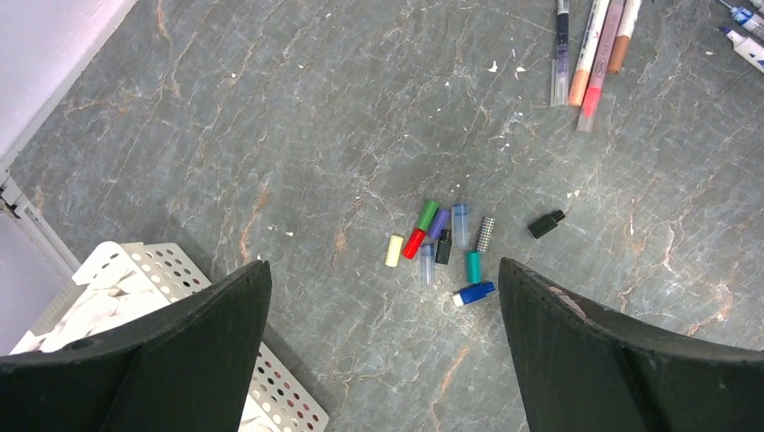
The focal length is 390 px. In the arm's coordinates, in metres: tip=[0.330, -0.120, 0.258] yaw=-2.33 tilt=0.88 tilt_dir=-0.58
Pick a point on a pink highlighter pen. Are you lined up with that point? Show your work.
Pink highlighter pen: at (593, 94)
Spot straight below the gripper: (438, 231)
Offset right in the image ≈ 0.141 m
Offset up in the image ≈ 0.124 m
Image right, in the arm's axes = (cos(yaw), sin(yaw)) = (cos(-2.33), sin(-2.33)) = (-0.688, -0.725)
Image up, in the arm's axes = (-sin(yaw), cos(yaw)) = (0.725, -0.688)
Move = offset right × image right + offset up × image up = 0.141 × (-0.688, -0.725) + 0.124 × (0.725, -0.688) = (-0.007, -0.188) m
Goal = tip + move = (0.330, -0.120) + (-0.007, -0.188) = (0.323, -0.308) m
Distance to move = √((-0.007)² + (-0.188)²) = 0.188 m
Lined up (within 0.02 m)? 0.188 ≥ 0.02, so no
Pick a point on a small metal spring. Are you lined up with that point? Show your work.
Small metal spring: at (486, 227)
Spot straight below the gripper: (438, 231)
Offset right in the image ≈ 0.047 m
Offset up in the image ≈ 0.004 m
Image right, in the arm's axes = (cos(yaw), sin(yaw)) = (cos(-2.33), sin(-2.33)) = (-0.688, -0.725)
Image up, in the arm's axes = (-sin(yaw), cos(yaw)) = (0.725, -0.688)
Move = offset right × image right + offset up × image up = 0.047 × (-0.688, -0.725) + 0.004 × (0.725, -0.688) = (-0.029, -0.037) m
Goal = tip + move = (0.330, -0.120) + (-0.029, -0.037) = (0.301, -0.157) m
Distance to move = √((-0.029)² + (-0.037)²) = 0.047 m
Lined up (within 0.02 m)? 0.047 ≥ 0.02, so no
